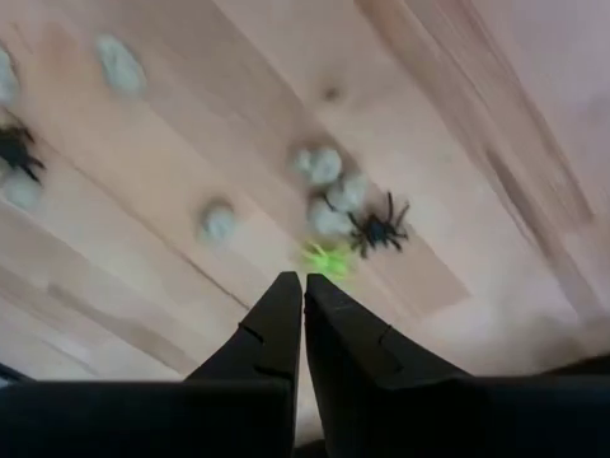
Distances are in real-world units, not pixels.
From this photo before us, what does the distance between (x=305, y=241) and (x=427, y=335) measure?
89 millimetres

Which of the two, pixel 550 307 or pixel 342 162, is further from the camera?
pixel 550 307

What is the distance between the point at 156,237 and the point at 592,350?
225mm

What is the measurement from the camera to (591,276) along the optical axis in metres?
0.191

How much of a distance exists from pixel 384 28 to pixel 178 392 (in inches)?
4.93

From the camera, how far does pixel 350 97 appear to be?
142mm

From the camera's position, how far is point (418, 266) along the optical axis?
0.190 m

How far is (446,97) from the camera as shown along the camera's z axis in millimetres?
141

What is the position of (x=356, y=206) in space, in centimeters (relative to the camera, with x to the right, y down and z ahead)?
(2.0, -0.9, 16.6)

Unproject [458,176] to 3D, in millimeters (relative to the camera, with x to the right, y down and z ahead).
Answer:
(57, -20, 161)

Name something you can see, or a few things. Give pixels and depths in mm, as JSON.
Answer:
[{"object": "desk", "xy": [184, 205], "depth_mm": 173}]

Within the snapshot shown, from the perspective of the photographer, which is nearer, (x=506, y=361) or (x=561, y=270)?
(x=561, y=270)

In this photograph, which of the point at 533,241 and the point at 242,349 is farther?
the point at 533,241

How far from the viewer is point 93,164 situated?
16.1 centimetres

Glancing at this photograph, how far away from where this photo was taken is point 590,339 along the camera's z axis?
0.713 feet

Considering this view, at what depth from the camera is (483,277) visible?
7.62 inches

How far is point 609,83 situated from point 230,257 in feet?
0.502

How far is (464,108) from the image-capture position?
0.472 ft
